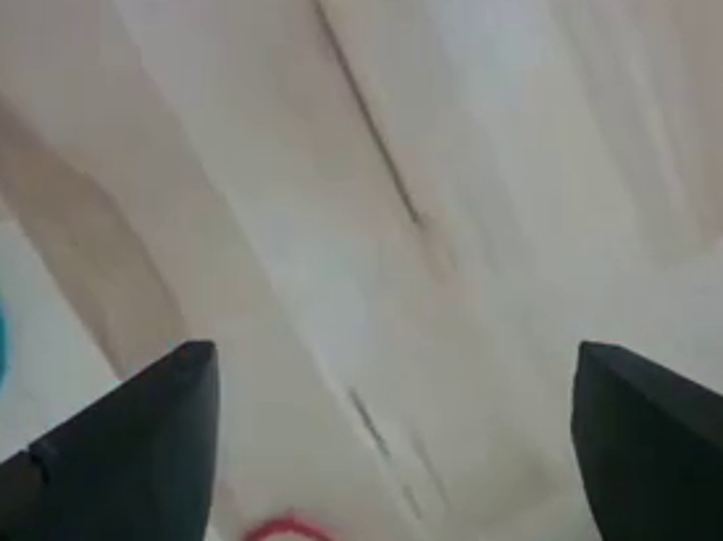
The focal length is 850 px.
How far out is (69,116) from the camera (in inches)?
7.44

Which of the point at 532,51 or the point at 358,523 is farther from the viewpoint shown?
the point at 358,523

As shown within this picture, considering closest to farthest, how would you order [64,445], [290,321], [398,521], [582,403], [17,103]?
[64,445] → [582,403] → [17,103] → [290,321] → [398,521]

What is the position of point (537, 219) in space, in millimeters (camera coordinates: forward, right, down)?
(216, 44, -13)

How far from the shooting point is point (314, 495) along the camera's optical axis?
0.741 feet

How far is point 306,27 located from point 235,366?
84 mm

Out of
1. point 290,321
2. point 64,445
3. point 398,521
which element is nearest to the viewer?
point 64,445

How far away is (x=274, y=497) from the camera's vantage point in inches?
8.81

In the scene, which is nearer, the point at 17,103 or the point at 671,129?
the point at 17,103

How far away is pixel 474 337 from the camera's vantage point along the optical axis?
22.2cm

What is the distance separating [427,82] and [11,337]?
11.5 centimetres

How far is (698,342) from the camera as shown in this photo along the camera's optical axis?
0.23 metres

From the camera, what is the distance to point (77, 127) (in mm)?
190

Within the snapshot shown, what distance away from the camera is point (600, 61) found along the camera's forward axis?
20.8 cm

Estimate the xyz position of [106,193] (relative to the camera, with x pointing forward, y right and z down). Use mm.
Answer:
(195, -59, -18)

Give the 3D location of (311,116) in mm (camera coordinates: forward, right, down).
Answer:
(199, -12, -36)

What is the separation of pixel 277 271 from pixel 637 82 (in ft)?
0.33

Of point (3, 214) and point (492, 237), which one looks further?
point (492, 237)

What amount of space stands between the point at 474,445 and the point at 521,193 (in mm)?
68

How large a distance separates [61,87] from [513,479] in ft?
0.50

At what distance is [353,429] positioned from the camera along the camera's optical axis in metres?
0.22

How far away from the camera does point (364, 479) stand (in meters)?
0.23
